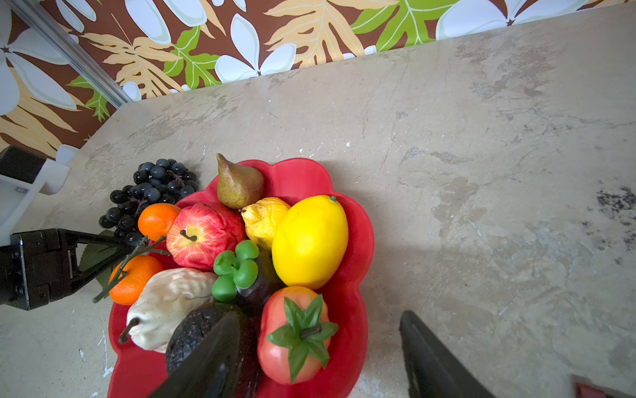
is the fruit bowl @ 359,241 further away than 40 centimeters from cam
Answer: No.
Which one is closer up, point 566,64 or point 481,277? Answer in a sentence.
Answer: The nearer one is point 481,277.
i need the depth for point 534,341
Tell me briefly.
Answer: 16 centimeters or so.
hey which is further back, the patterned wall @ 310,34 or point 418,61
Answer in a sentence.
Answer: The patterned wall @ 310,34 lies farther out.
Estimate the distance from the camera to point 408,296. Tell me briefly.
Answer: Estimated at 20 centimeters.
Estimate how far from the lens point 319,363 is. Answer in a sentence.
Answer: Point 319,363 sits about 14 centimeters away.
